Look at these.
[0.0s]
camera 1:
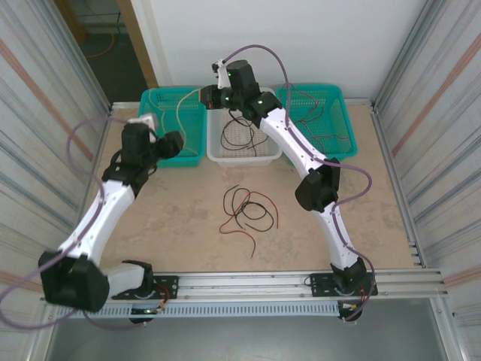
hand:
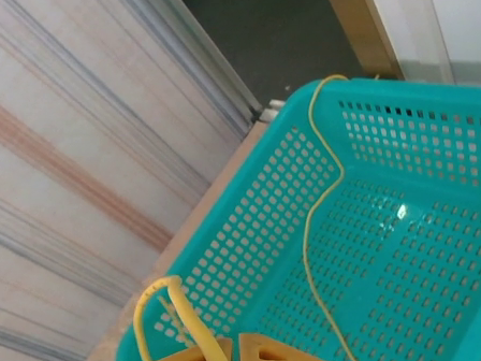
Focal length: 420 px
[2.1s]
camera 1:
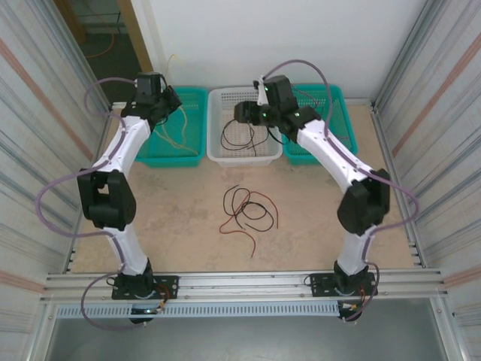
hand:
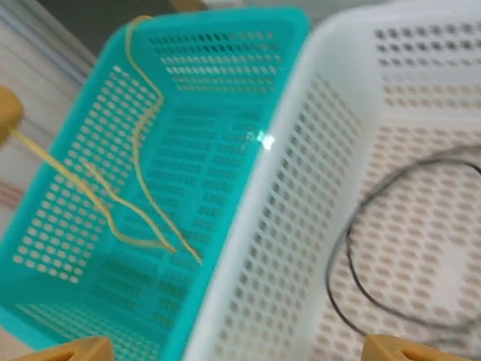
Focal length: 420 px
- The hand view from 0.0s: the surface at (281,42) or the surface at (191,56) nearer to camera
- The surface at (191,56).
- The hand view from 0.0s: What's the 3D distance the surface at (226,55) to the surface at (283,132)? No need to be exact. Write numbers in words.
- Two hundred twenty-seven centimetres.
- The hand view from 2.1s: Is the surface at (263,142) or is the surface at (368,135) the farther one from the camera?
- The surface at (368,135).
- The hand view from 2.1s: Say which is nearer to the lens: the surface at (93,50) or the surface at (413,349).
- The surface at (413,349).
